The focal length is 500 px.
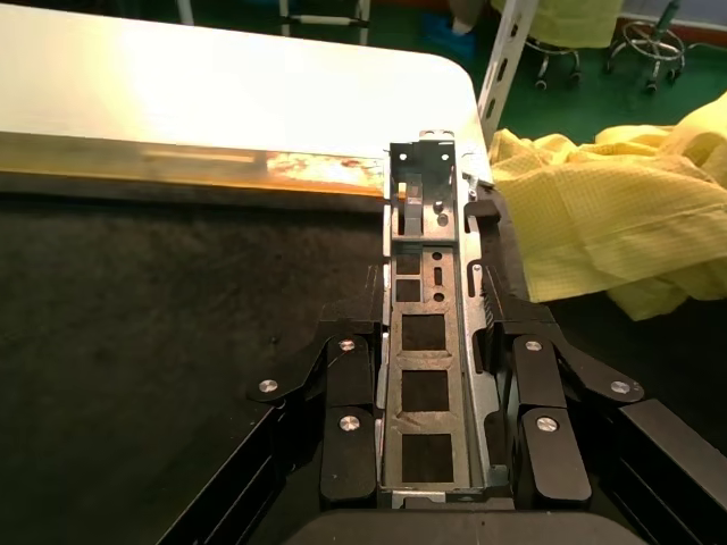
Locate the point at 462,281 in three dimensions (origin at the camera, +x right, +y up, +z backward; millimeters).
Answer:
(28, -2, -136)

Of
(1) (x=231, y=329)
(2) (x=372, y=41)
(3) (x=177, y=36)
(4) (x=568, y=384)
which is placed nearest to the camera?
(4) (x=568, y=384)

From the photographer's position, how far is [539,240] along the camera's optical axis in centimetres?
48.0

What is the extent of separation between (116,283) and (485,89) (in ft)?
1.36

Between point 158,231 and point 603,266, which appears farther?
point 603,266

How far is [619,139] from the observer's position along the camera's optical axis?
58.8cm

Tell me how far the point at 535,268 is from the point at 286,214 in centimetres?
24.9

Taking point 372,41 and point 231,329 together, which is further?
point 372,41

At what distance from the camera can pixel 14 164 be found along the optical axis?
0.39 meters

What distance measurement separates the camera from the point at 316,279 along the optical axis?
36.1 cm

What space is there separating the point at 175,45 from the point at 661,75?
7.967 ft

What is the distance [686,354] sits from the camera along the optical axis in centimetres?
44.7

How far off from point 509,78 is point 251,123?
0.944 feet

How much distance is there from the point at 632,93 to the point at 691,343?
6.815 ft

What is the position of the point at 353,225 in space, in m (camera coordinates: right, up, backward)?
(-0.007, 0.037, -0.395)

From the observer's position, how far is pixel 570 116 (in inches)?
77.01

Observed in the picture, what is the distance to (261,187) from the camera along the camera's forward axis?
15.69 inches

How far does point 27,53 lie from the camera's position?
501mm

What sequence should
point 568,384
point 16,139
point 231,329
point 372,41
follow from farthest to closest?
point 372,41
point 16,139
point 231,329
point 568,384

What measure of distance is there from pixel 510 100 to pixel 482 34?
1.435ft

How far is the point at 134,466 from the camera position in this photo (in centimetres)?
27.8

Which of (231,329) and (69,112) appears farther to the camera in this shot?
(69,112)

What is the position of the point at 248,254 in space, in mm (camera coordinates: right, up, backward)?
(-83, 13, -369)
